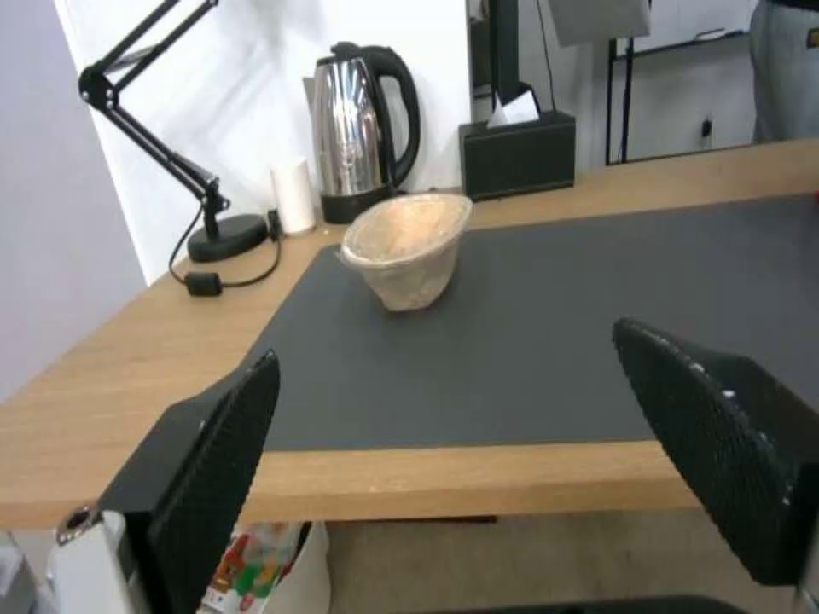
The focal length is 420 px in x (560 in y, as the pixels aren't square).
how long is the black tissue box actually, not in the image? 20.7cm.
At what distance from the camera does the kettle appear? 76.1cm.
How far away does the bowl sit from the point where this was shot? 56.0cm.
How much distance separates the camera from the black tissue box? 75.7cm.
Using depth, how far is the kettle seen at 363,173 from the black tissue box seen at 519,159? 28.4cm.
